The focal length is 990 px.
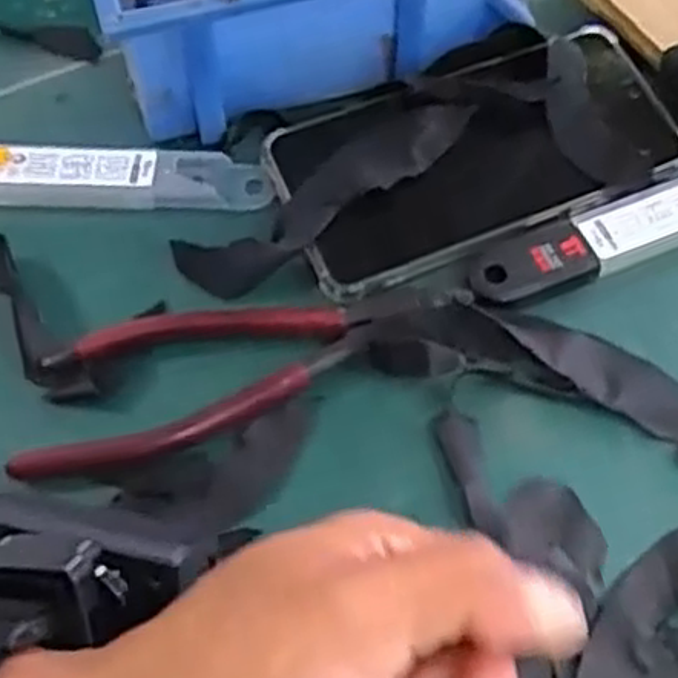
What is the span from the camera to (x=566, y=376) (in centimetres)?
35.9

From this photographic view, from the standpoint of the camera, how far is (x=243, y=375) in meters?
0.367

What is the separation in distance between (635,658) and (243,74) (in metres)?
0.258

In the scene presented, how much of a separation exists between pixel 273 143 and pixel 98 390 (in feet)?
0.395

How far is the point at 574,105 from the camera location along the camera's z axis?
0.404 meters

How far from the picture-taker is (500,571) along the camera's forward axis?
224 millimetres

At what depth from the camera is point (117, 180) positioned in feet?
1.316

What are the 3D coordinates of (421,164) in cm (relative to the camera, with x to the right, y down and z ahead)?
(3.3, -7.1, 39.5)

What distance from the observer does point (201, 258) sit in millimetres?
385

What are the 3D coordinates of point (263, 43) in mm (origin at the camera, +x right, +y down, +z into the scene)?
(-30, -119, 386)

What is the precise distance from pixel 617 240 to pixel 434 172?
81mm

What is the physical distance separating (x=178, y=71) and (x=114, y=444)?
0.147m

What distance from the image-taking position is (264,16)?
0.372 m

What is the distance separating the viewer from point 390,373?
0.360 metres

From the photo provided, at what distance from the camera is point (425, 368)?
1.172ft

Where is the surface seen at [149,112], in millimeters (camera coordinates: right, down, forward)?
(-78, -94, 402)

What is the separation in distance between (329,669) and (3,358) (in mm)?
216
